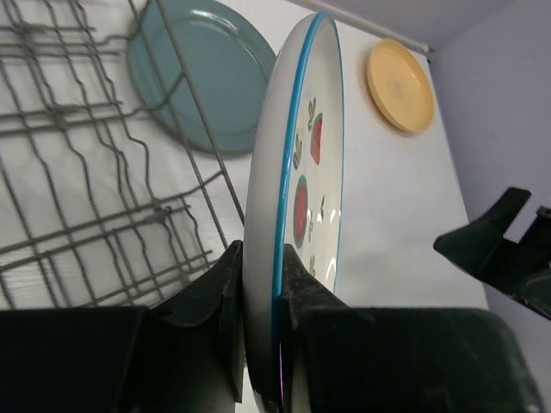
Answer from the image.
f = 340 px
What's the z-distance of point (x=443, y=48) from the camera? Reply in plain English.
The estimated depth of point (x=443, y=48) from the camera is 820 mm.
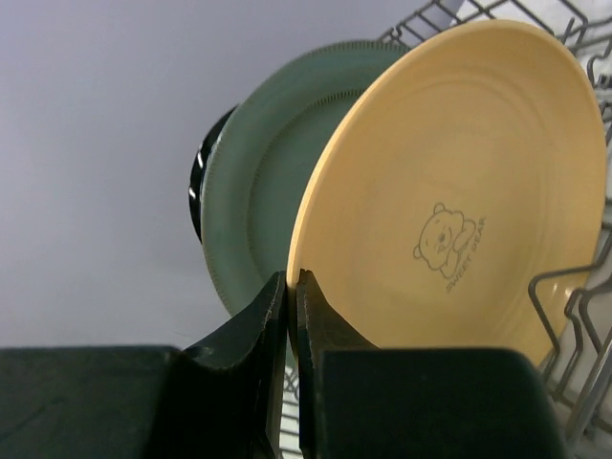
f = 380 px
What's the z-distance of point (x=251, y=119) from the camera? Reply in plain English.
The estimated depth of point (x=251, y=119) from the camera is 219 mm.
